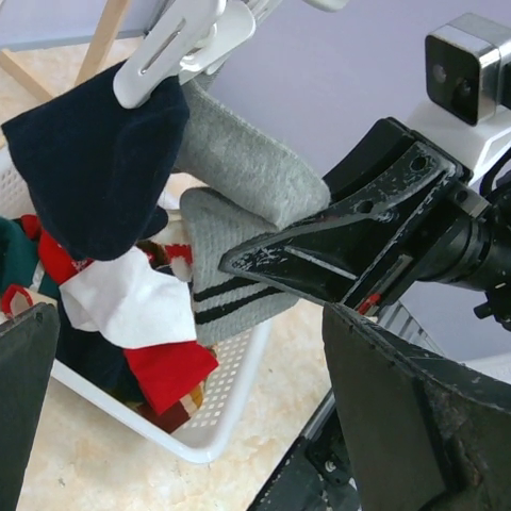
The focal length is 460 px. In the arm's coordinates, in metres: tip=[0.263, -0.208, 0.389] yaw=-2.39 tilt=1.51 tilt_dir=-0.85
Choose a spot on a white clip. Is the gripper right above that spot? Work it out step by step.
White clip: at (172, 53)
Going straight down, the gripper lands at: (9, 492)
Offset right in the image: about -0.024 m, after correcting for the viewing angle (in raw pixels, the point is right of the landing spot)
Offset up in the image: about 0.084 m
Image right, in the arm's axes = (cos(yaw), sin(yaw)) = (cos(-2.39), sin(-2.39)) = (-0.731, -0.683)
Image up, in the arm's axes = (-sin(yaw), cos(yaw)) = (0.683, -0.731)
Move = offset right * image right + offset up * image up = -0.024 * (-0.731, -0.683) + 0.084 * (0.683, -0.731) = (0.075, -0.045) m
Target = tip + move = (0.263, -0.208) + (0.075, -0.045) = (0.338, -0.253) m
Length of the move = sqrt(0.075^2 + (-0.045)^2) = 0.087 m
Lined up (within 0.02 m)? 0.087 >= 0.02, so no
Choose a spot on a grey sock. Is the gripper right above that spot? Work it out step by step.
Grey sock: at (235, 302)
Going straight down, the gripper lands at: (9, 492)
Offset right in the image: about 0.070 m
Offset up in the image: about 0.066 m
Image right, in the arm's axes = (cos(yaw), sin(yaw)) = (cos(-2.39), sin(-2.39)) = (-0.731, -0.683)
Image up, in the arm's axes = (-sin(yaw), cos(yaw)) = (0.683, -0.731)
Move = offset right * image right + offset up * image up = 0.070 * (-0.731, -0.683) + 0.066 * (0.683, -0.731) = (-0.006, -0.096) m
Target = tip + move = (0.263, -0.208) + (-0.006, -0.096) = (0.257, -0.304) m
Length of the move = sqrt((-0.006)^2 + (-0.096)^2) = 0.096 m
Lined up (within 0.02 m)? 0.096 >= 0.02, so no
